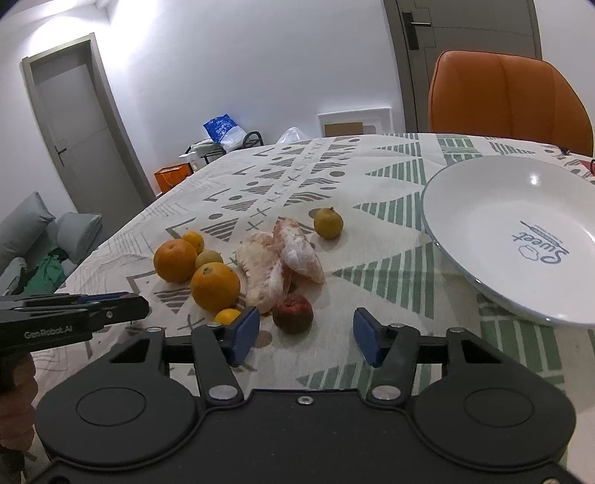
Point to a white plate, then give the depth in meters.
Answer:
(484, 208), 0.204 meters

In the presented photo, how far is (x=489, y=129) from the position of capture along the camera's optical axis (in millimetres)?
502

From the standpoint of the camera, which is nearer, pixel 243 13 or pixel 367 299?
pixel 367 299

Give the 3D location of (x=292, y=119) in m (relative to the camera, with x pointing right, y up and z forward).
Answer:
(-0.083, 0.811, 1.653)

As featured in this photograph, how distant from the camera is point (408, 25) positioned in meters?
1.031

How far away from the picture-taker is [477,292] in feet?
0.500

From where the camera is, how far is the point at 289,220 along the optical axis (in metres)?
0.215

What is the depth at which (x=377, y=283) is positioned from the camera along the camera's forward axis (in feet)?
0.595

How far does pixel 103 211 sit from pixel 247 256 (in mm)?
2610

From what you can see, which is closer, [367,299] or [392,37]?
[367,299]

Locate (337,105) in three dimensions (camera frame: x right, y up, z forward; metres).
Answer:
(0.190, 0.834, 1.499)

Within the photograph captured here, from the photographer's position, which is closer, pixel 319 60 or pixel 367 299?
pixel 367 299

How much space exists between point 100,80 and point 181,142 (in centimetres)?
110.0

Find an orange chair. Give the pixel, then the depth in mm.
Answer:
(508, 96), 466 mm

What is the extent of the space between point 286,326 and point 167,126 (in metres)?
2.456

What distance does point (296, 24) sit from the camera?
4.042 feet

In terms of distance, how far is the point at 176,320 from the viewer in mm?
199

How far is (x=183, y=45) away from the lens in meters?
1.495

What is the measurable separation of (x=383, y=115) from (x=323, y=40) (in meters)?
0.561
